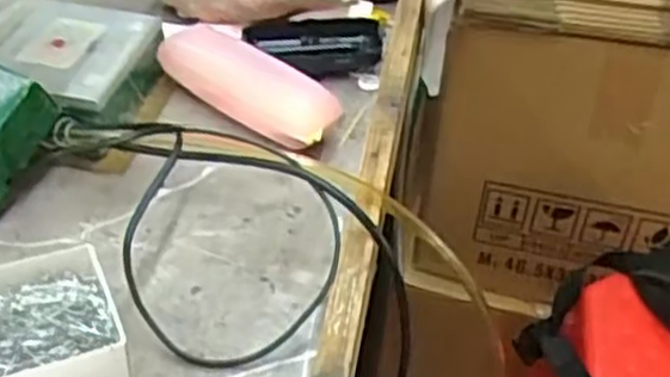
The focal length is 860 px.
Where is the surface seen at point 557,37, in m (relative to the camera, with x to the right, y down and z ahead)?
(0.186, -0.127, 0.746)

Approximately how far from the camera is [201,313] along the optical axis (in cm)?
49.1

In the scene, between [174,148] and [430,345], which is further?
[430,345]

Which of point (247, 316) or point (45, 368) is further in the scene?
point (247, 316)

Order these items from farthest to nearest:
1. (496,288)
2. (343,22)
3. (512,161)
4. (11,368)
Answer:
(496,288), (512,161), (343,22), (11,368)

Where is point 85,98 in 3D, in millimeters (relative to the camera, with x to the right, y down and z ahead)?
(-166, -60, 565)

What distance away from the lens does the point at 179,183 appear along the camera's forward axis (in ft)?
1.885

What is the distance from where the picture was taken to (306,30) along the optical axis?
69.1 cm

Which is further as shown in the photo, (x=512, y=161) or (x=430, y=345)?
(x=430, y=345)

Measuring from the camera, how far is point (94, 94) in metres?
0.572

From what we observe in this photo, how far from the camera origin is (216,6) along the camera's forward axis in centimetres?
71.2

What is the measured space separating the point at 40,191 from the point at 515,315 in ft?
1.874

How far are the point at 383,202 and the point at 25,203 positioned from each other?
0.229m

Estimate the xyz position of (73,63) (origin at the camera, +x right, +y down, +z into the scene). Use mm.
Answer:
(-181, -87, 588)

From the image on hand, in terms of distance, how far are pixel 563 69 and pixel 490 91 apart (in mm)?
65

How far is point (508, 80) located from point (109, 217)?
1.288 feet

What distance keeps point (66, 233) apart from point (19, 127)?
0.237ft

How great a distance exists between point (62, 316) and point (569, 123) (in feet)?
1.724

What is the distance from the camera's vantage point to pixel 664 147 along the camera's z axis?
799 millimetres

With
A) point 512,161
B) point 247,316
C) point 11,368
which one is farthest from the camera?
point 512,161

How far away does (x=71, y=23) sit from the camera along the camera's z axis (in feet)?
2.067

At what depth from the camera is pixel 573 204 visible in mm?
863

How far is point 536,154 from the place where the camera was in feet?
2.724
